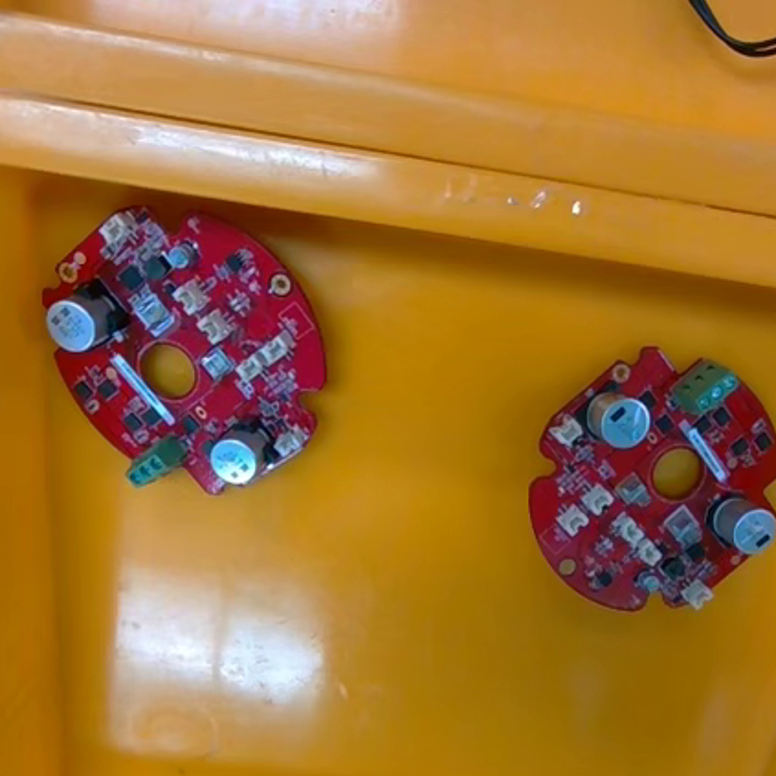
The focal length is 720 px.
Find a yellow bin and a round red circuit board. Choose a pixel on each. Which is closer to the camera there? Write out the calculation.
Yellow bin: at (477, 175), depth ~ 16.2 cm
Round red circuit board: at (606, 525), depth ~ 25.0 cm
Depths: 16.2 < 25.0
Closer: yellow bin
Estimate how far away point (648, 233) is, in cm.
16.7
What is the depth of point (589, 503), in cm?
24.7
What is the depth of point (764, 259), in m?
0.169
